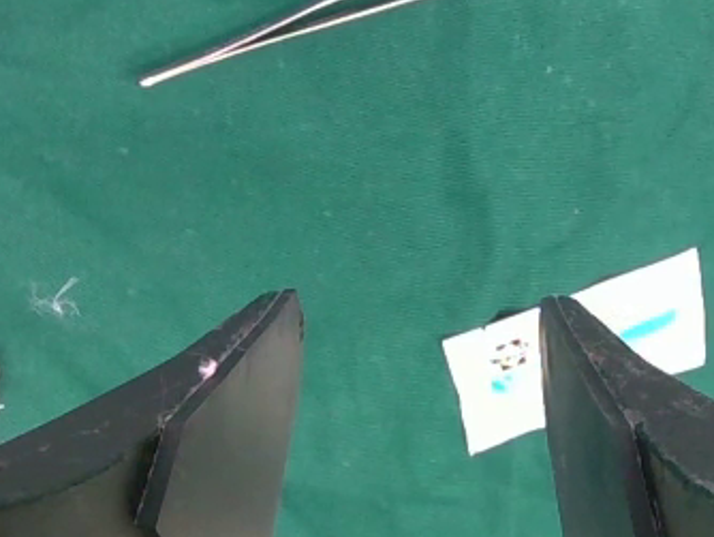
For my depth test, please say which of the spot at (689, 5) and the spot at (586, 484) is the farther object. Return JSON. Answer: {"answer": "spot at (689, 5)"}
From the spot at (244, 478), how far is the spot at (283, 298), in centimeters? No need to be exact. Return JSON. Answer: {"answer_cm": 4}
Please tell me the depth of the spot at (244, 478) as seen from the camera. (in centimeters) No need to be exact. Return JSON. Answer: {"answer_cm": 11}
Which one is more in the foreground, the spot at (283, 298) or the spot at (561, 450)? Return JSON. Answer: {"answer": "spot at (561, 450)"}
